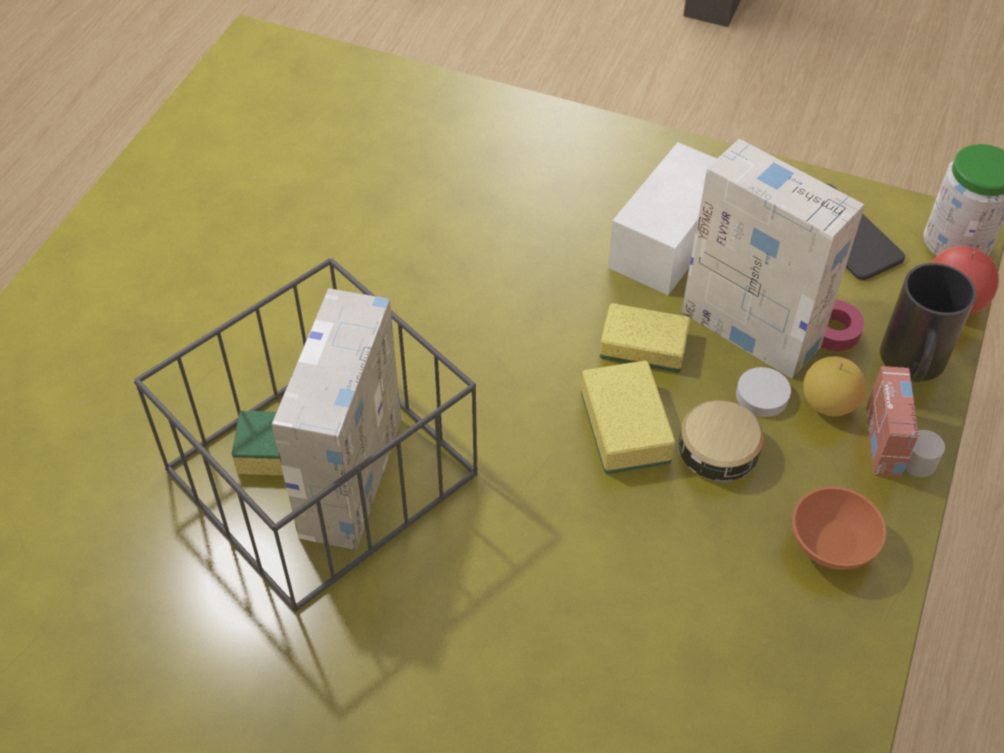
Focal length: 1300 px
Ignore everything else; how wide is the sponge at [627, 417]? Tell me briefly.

It measures about 0.08 meters.

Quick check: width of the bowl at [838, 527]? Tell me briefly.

Just about 0.09 meters.

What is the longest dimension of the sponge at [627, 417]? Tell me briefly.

Maybe 0.12 meters.

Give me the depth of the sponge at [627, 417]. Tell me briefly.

Close to 1.35 meters.

